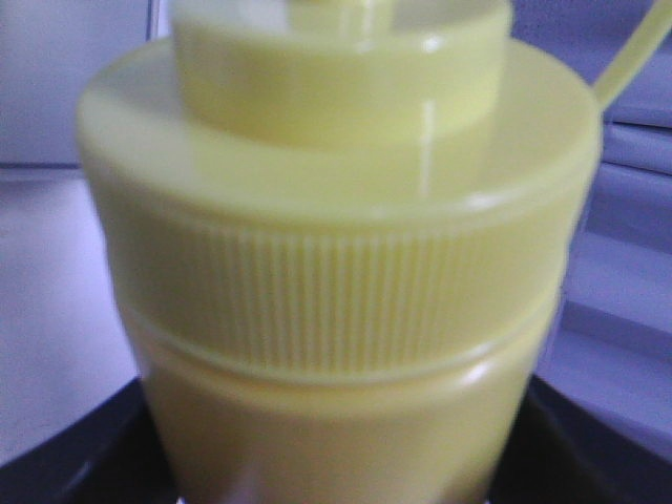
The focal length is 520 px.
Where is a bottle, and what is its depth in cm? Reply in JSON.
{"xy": [339, 186], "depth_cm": 5.0}
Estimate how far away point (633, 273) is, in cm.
83.8
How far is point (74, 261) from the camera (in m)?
0.210
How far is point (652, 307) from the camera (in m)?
0.809
